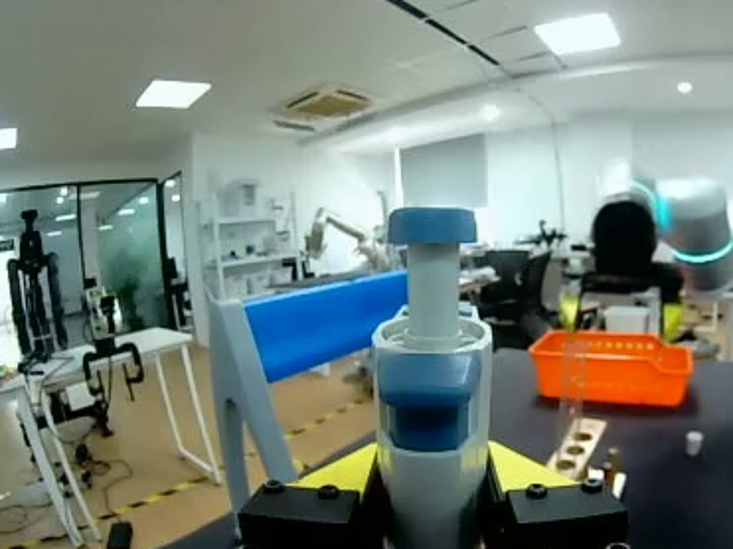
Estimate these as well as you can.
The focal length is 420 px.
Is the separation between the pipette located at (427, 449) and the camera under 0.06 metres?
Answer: Nope
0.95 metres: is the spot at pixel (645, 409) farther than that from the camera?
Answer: Nope
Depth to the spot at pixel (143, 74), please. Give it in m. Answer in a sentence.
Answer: The image puts the spot at pixel (143, 74) at a depth of 2.83 metres.
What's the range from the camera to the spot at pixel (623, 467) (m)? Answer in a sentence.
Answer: The spot at pixel (623, 467) is at a depth of 0.42 metres.
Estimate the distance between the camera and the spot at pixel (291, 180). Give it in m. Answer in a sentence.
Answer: From the viewpoint of this photo, the spot at pixel (291, 180) is 5.61 metres away.
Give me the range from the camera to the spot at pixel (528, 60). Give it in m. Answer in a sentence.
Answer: The range from the camera to the spot at pixel (528, 60) is 3.30 metres.
